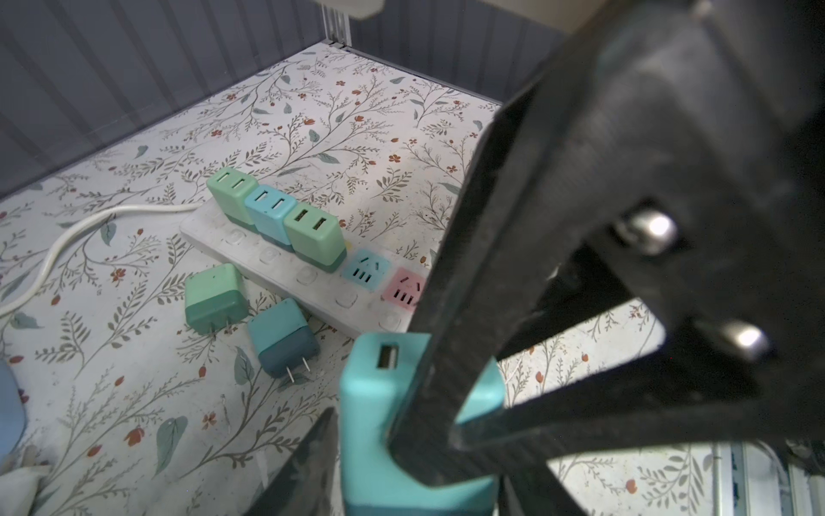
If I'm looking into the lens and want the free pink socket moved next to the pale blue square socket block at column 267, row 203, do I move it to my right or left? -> right
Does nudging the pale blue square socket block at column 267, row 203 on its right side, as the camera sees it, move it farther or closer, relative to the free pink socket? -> farther
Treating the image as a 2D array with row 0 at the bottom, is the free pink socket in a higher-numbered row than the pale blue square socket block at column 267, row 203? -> no
